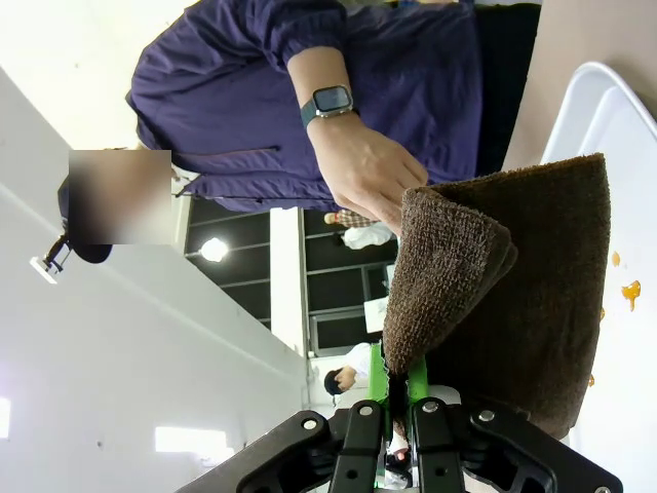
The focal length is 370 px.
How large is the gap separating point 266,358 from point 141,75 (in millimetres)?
4393

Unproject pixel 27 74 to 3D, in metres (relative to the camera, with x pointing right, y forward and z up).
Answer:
(-2.013, 1.736, 1.246)

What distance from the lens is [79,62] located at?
6.240 ft

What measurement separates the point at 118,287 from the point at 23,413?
3.550ft

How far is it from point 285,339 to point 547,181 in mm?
6098

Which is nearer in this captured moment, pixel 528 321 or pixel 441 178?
pixel 528 321

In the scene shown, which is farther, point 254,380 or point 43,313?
point 254,380

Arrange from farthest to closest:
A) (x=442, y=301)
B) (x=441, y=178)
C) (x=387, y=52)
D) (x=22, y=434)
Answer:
1. (x=22, y=434)
2. (x=441, y=178)
3. (x=387, y=52)
4. (x=442, y=301)

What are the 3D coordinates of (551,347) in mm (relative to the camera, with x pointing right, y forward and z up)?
(90, 126, -35)

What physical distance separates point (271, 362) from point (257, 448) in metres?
4.862

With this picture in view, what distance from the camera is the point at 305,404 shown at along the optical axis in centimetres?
584.4

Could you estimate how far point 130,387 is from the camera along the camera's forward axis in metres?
2.044

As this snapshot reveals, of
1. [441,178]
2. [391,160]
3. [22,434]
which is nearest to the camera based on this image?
[391,160]

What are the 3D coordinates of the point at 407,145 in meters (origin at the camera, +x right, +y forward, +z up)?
(0.127, 0.542, 0.171)

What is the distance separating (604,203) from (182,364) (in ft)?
9.774

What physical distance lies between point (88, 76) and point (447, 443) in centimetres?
292.7

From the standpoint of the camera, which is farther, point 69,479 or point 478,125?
point 69,479

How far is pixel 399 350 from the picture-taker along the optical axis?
119 millimetres

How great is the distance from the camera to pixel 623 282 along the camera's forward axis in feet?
0.735

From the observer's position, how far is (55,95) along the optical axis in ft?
6.751

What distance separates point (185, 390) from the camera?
265.3 cm

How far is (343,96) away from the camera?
380 millimetres

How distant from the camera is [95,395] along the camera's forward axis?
67.90 inches
